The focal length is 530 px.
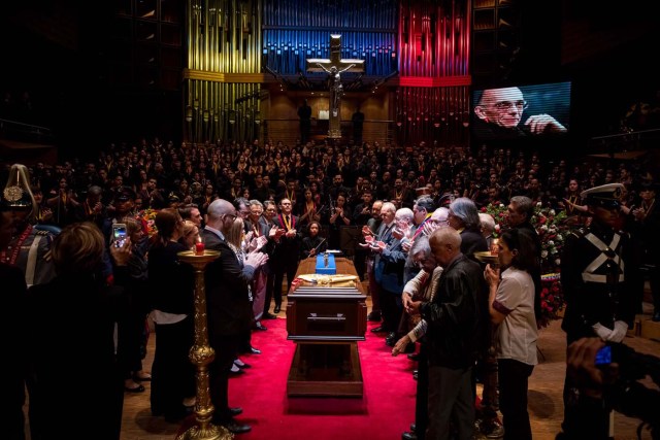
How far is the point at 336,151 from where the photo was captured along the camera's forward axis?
13.3 meters

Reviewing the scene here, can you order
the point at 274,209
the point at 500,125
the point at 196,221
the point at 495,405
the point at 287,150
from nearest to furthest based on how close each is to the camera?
the point at 495,405 < the point at 196,221 < the point at 274,209 < the point at 287,150 < the point at 500,125

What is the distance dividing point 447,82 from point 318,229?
13020mm

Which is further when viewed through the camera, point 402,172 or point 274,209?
point 402,172

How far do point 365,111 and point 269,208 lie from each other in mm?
13157

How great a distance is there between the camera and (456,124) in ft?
59.6

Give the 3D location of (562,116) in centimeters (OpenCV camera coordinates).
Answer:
(649, -288, 1469)

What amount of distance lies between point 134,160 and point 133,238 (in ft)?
27.7

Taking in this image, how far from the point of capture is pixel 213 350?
3516 millimetres

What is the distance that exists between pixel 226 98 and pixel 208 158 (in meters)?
5.90

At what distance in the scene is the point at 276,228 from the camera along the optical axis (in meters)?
6.44

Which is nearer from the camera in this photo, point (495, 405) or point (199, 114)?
point (495, 405)

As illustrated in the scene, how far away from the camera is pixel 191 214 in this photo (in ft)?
15.2

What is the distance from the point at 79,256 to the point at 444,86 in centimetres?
1757

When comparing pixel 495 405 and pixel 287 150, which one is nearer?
pixel 495 405

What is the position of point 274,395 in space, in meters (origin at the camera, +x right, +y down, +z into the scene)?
(-0.46, 1.47, 4.42)

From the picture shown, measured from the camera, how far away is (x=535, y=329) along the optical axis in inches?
128

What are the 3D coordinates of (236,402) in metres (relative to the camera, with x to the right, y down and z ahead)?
(-0.76, 1.48, 4.27)

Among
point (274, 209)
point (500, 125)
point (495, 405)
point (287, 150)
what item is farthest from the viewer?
point (500, 125)

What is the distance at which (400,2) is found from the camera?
61.6 feet

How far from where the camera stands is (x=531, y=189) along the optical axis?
974cm

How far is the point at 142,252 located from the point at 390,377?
8.34ft

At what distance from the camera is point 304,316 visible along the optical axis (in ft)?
13.9
